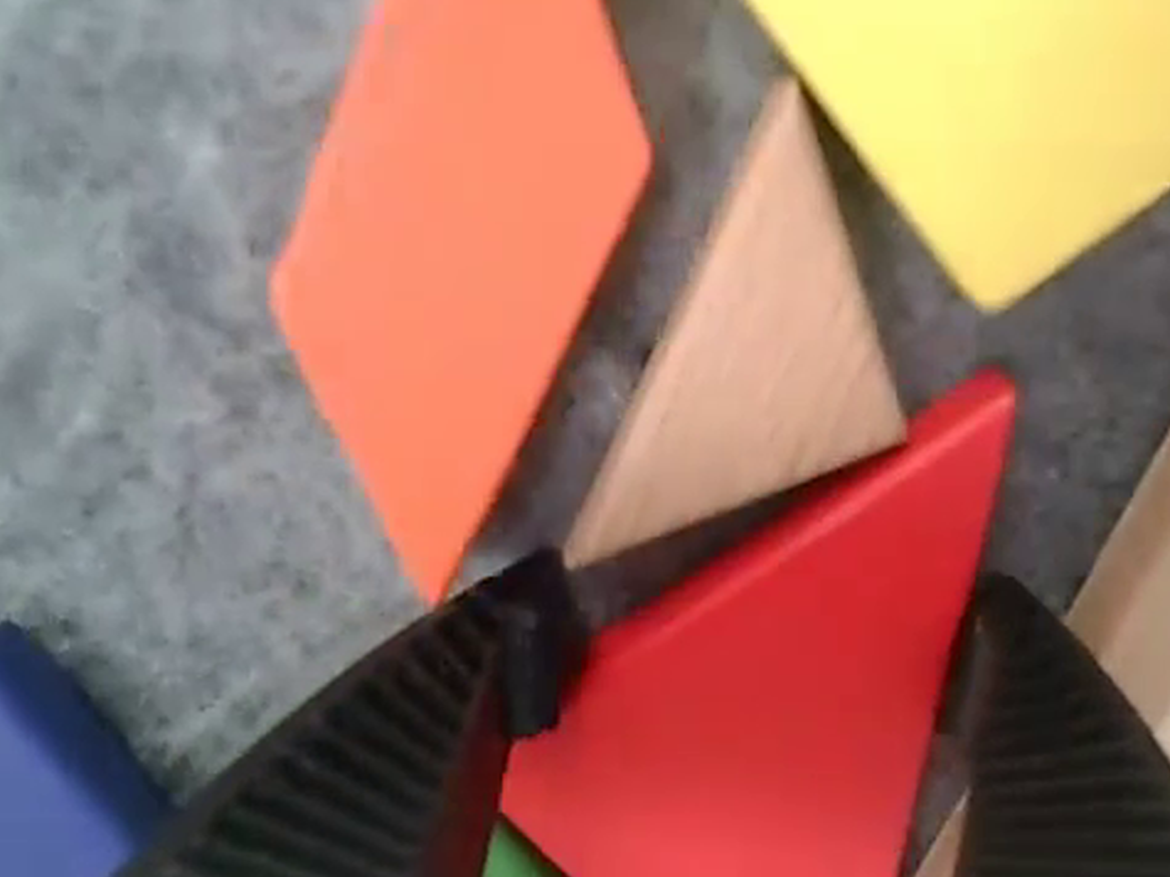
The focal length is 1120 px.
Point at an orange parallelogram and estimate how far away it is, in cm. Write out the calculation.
Position in the image: (461, 309)
Endpoints: (319, 149), (607, 259)
Size in pixels = sqrt((607 - 319)**2 + (259 - 149)**2) = 308 px
True size ~ 2.6 cm
Distance from the camera = focal length * true size / size in pixels = 1120 * 2.6 / 308 = 9.5 cm
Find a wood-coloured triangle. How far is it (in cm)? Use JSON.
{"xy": [757, 355], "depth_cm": 10.3}
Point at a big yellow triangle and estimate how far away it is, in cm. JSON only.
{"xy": [1016, 1], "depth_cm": 9.0}
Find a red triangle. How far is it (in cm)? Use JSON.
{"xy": [782, 691], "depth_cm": 11.7}
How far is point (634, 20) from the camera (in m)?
0.100
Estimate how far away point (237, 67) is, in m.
0.102
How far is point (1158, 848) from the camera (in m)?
0.084
